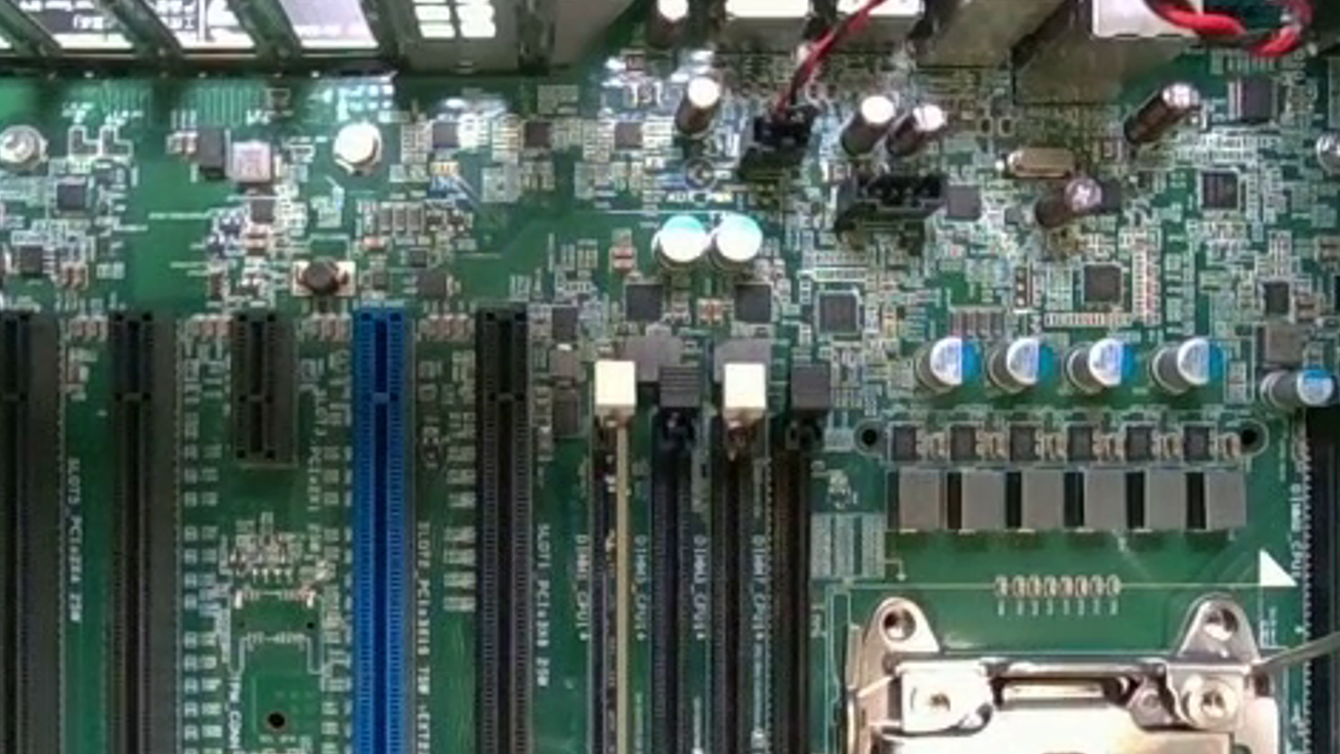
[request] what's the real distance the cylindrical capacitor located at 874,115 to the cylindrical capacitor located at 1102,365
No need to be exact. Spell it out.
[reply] six centimetres
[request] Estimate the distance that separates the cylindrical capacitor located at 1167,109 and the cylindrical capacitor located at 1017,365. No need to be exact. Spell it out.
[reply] five centimetres
